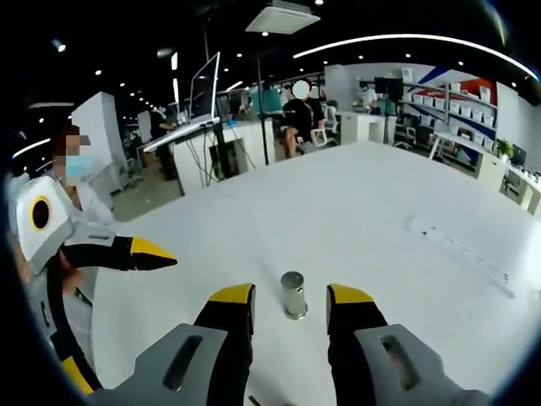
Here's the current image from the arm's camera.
* **the spot at [163, 152] depth estimate:** 281 centimetres
* **farther from camera (the spot at [420, 152] vs the spot at [342, 304]):** the spot at [420, 152]
* **camera range to the spot at [172, 90]:** 321 centimetres
* **point-to-point distance the spot at [342, 304]–the spot at [163, 152]:** 374 centimetres
* **direct distance the spot at [383, 92]–the spot at [178, 235]:** 400 centimetres
* **depth to the spot at [383, 92]:** 264 centimetres
* **depth order the spot at [183, 128] vs the spot at [178, 235] - farther:** the spot at [183, 128]
